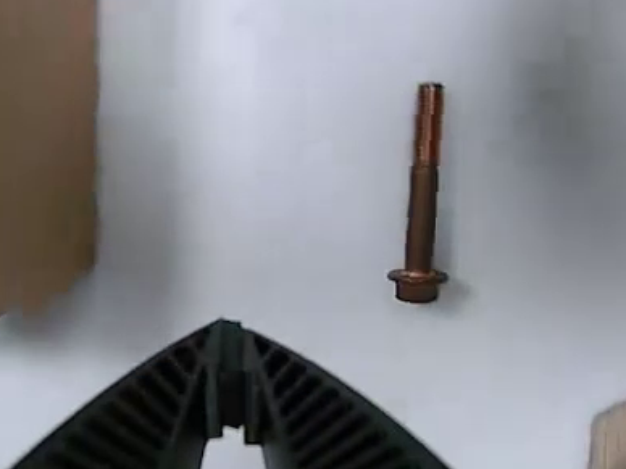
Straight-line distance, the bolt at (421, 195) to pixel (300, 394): 13.5 cm.
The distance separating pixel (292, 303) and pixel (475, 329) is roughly 6.6 cm.
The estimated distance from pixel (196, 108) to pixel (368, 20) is 7.0 cm.
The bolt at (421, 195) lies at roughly 24.0 cm from the camera.
